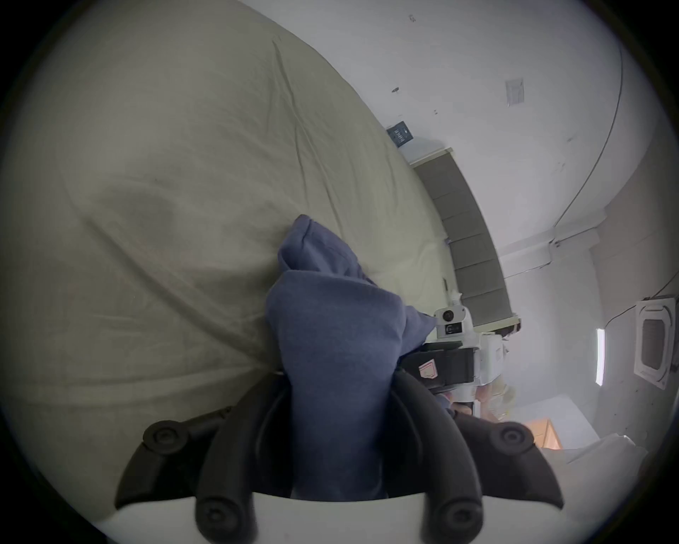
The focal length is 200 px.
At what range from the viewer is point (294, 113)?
17.6 centimetres

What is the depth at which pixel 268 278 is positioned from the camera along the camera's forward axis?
11.0 cm

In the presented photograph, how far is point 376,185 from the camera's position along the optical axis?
33.2 cm

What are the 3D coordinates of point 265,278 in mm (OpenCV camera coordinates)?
(-42, 3, 107)

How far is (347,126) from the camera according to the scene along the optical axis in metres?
0.314

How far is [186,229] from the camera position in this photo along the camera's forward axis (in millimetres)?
76

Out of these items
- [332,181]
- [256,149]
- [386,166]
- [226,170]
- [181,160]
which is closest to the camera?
[181,160]

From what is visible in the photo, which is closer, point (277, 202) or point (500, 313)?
point (277, 202)

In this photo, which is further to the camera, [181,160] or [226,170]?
[226,170]

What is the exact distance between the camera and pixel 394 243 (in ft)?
1.034

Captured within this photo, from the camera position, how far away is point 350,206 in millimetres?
219

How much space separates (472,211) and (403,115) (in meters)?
0.698

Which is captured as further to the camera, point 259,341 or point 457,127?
point 457,127

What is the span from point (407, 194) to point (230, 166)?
22.43 inches

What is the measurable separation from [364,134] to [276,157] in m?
0.366

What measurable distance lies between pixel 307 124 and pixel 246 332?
0.744 feet

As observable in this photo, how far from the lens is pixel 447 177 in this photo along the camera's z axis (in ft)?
3.574

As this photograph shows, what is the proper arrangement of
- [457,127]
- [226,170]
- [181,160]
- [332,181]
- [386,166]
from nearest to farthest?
1. [181,160]
2. [226,170]
3. [332,181]
4. [386,166]
5. [457,127]

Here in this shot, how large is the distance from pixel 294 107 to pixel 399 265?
26.9cm

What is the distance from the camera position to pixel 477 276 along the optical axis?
0.934m

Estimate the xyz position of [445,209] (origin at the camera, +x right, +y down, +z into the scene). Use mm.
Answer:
(638, -385, 1071)

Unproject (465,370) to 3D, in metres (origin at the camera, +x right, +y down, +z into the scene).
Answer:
(0.121, 0.094, 0.153)

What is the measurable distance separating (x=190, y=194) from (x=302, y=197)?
89 mm
